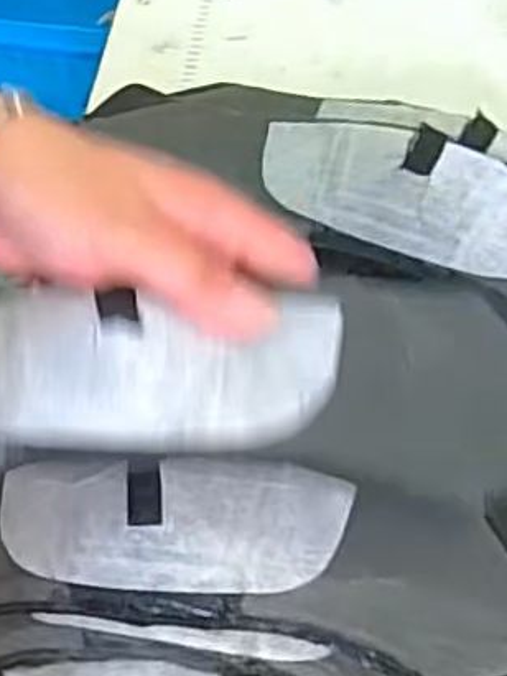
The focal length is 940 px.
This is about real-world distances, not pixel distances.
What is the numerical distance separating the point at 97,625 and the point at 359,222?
8.33 inches

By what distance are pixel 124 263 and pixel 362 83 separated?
0.869 feet

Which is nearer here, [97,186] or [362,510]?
[97,186]

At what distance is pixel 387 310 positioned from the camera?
0.344 metres

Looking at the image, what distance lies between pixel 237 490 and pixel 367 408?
3.12 inches

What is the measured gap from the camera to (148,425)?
308mm

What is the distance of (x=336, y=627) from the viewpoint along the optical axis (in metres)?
0.383

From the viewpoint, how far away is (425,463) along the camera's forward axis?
324mm

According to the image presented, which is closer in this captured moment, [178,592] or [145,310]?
[145,310]

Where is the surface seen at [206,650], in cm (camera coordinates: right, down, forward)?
(-1.9, 11.6, 36.6)

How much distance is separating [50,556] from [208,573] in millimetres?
66

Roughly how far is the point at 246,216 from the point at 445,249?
13.5cm

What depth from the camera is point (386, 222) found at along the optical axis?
0.442m

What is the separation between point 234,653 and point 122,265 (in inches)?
6.19

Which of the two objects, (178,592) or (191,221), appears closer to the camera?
(191,221)

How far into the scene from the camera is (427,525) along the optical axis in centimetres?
40.7

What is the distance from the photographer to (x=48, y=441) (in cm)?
30.5

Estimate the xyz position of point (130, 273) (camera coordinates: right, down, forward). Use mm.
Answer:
(-42, -22, 315)

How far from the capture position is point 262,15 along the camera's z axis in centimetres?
54.4

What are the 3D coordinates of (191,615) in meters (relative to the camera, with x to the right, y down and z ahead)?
(-0.025, 0.104, 0.367)

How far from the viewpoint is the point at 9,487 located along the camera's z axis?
40.9 cm
